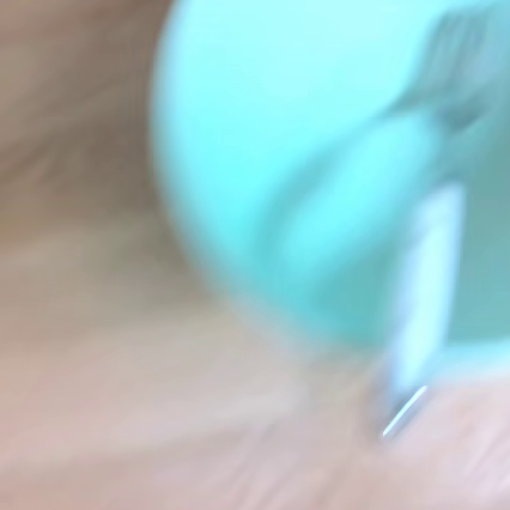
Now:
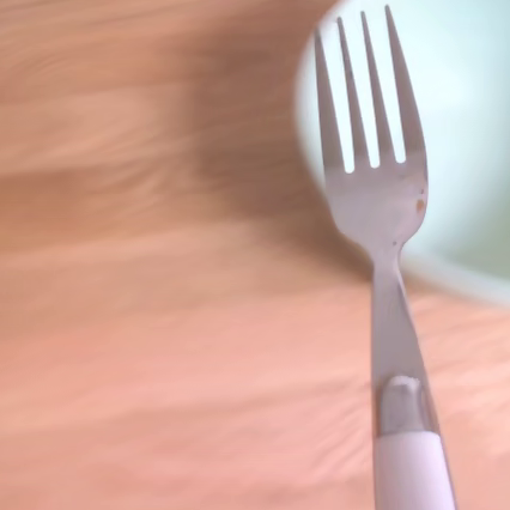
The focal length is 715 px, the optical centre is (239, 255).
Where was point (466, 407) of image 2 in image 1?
[388, 457]
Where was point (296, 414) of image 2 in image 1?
[184, 473]
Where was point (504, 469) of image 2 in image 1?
out of view
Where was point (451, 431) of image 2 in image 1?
[369, 487]
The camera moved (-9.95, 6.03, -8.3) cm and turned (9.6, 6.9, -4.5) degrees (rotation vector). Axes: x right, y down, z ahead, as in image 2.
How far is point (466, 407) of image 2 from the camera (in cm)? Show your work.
In image 1: (388, 457)
Lens distortion: small
Corrected for the turn = (388, 457) rotated by (-9.6, -6.9, 4.5) degrees = (285, 598)
Disparity in y = 598 − 407 = 191 px
Pixels from centre = 598 − 255 = 343 px
Depth = (focal length × move down − pixels from centre × move ahead) / disparity = (715 × 6.03 − 343 × (-8.3)) / 191 = (4311.45 − (-2846.9)) / 191 = 7158.35 / 191 = 37.5 cm
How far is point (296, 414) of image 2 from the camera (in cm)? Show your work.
In image 1: (184, 473)
Lens distortion: small
Corrected for the turn = (184, 473) rotated by (-9.6, -6.9, 4.5) degrees = (65, 609)
Disparity in x = 65 − 296 = -231 px
Pixels from centre = 65 − 239 = -174 px
Depth = (focal length × move right − pixels from centre × move ahead) / disparity = (715 × (-9.95) − (-174) × (-8.3)) / (-231) = (-7114.25 − 1444.2) / (-231) = -8558.45 / (-231) = 37.0 cm
